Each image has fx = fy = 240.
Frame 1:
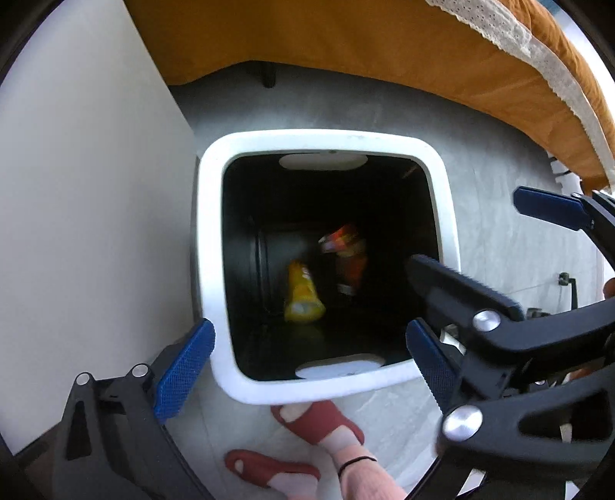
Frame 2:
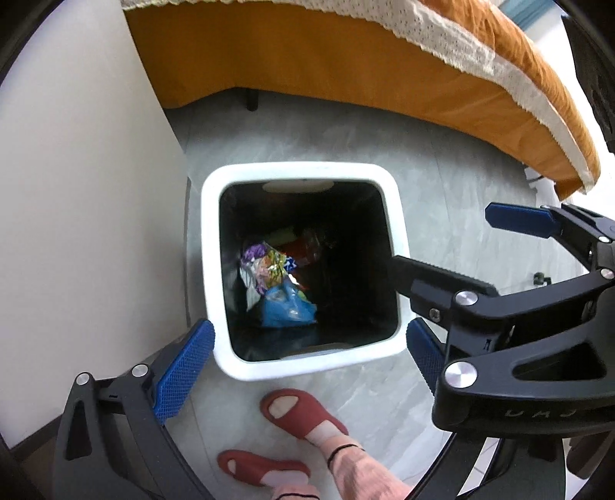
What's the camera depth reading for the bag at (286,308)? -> 14.7 inches.
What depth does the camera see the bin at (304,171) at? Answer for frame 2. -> Roughly 9.0 inches.
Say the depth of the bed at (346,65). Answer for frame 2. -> Its depth is about 13.2 inches.
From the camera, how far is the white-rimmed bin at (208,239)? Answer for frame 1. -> It's about 6.1 inches away.
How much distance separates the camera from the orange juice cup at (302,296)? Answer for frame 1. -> Depth: 13.1 inches.
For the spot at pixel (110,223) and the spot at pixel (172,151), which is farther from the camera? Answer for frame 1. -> The spot at pixel (172,151) is the farther one.
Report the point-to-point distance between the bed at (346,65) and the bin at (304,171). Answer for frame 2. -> Straight line: 12.2 inches.
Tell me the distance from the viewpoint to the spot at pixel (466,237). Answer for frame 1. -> 20.0 inches, roughly.
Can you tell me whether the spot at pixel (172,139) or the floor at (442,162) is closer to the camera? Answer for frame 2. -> The spot at pixel (172,139), by the look of it.
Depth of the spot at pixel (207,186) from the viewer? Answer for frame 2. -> Around 8.2 inches.
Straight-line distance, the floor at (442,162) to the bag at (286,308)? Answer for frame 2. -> approx 26.8 inches
